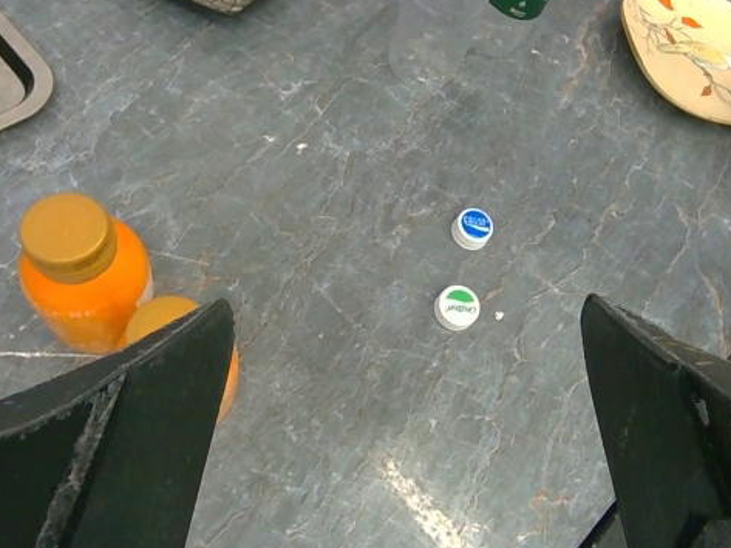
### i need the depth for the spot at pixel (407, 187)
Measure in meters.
0.487

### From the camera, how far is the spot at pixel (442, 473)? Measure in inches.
15.9

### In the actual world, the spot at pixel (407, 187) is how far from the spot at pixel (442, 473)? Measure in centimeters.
21.8

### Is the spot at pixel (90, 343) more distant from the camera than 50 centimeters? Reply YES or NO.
NO

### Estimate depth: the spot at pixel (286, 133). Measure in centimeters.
48.4

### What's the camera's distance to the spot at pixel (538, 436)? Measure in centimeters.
42.7

